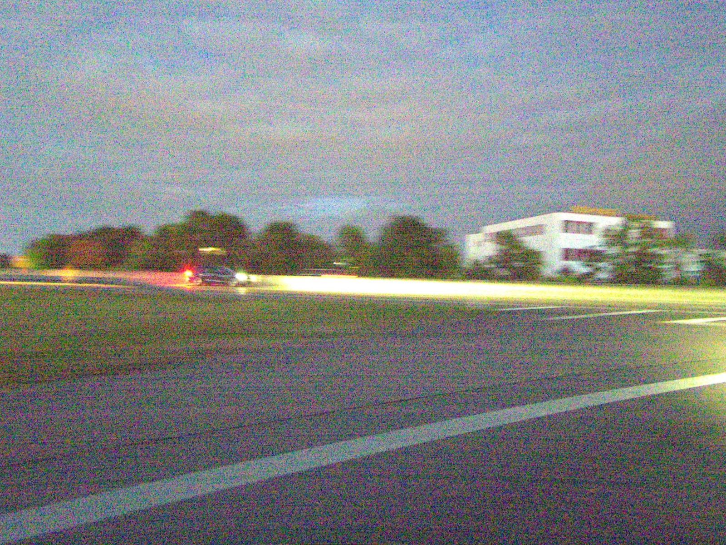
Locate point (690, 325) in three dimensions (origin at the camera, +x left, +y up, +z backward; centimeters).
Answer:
(-947, -149, -1334)

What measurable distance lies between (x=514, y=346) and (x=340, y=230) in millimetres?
51333

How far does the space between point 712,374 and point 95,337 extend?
9.70 metres

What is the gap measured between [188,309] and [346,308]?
4.76 m

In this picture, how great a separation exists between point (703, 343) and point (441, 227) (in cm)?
7033

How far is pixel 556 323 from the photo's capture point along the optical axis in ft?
42.4

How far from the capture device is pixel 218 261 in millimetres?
66378

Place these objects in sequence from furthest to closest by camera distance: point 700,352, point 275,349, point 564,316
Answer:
1. point 564,316
2. point 700,352
3. point 275,349

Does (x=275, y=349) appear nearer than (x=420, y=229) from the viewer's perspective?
Yes

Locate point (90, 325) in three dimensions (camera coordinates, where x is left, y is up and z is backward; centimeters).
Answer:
(551, -103, -879)

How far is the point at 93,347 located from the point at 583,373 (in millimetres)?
7119

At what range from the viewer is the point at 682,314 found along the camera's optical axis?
57.6ft

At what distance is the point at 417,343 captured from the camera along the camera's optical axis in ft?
27.5

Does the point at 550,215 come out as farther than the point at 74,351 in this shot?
Yes

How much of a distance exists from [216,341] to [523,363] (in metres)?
4.78

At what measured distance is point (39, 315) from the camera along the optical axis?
32.5 ft

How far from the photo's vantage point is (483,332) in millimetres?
10234

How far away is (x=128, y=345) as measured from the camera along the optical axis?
652cm

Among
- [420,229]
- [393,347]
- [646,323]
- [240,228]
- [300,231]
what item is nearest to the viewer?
[393,347]

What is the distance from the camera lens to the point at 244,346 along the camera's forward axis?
711cm

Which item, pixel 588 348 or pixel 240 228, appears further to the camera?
pixel 240 228

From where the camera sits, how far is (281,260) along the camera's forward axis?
6125 centimetres

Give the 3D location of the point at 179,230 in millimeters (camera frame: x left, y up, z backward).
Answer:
(31294, 6823, -75063)
